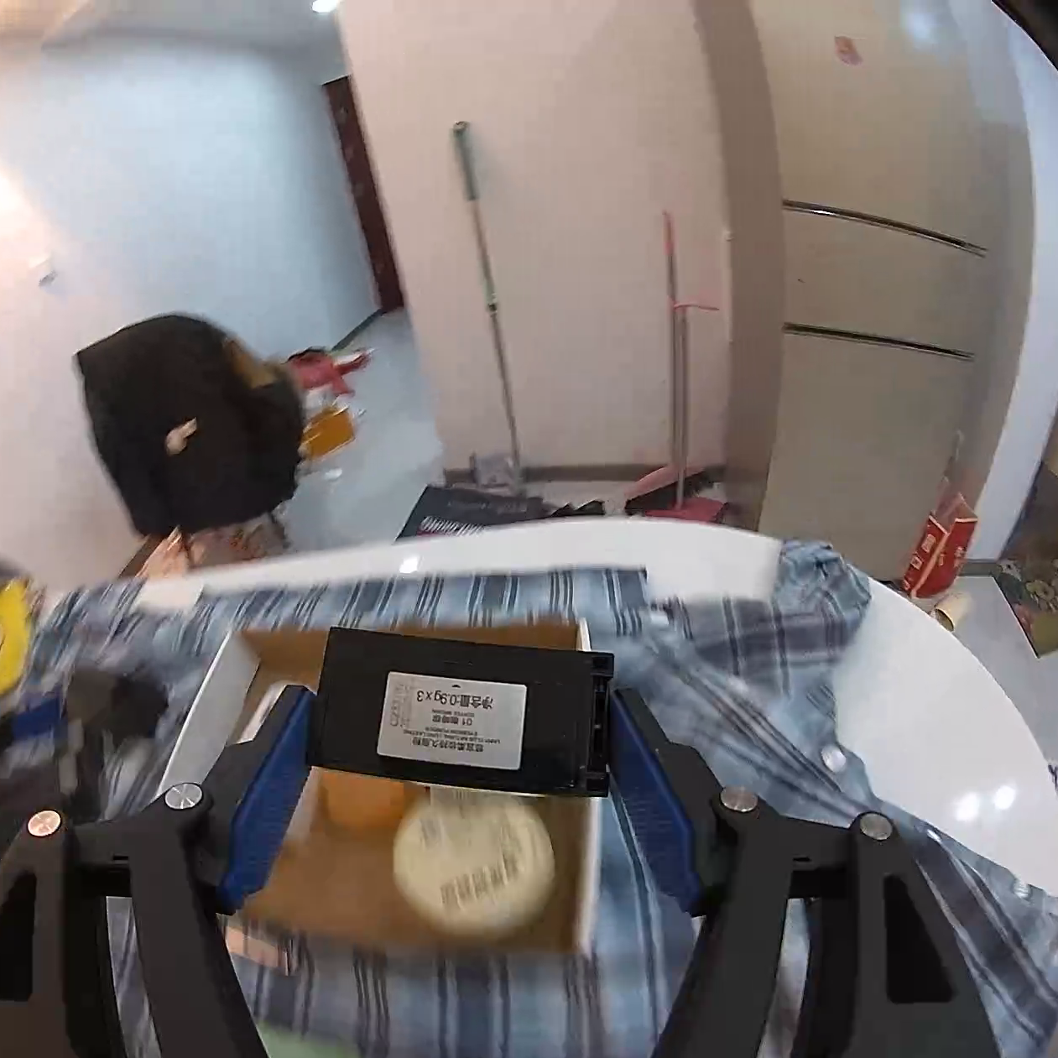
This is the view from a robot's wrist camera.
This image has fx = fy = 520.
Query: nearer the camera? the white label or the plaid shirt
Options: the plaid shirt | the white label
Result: the white label
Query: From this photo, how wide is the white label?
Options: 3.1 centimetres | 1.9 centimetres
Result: 1.9 centimetres
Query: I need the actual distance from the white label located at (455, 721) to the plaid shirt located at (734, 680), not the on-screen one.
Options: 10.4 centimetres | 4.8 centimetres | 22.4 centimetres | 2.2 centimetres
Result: 22.4 centimetres
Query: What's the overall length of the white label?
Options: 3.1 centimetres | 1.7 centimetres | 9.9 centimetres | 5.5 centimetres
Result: 3.1 centimetres
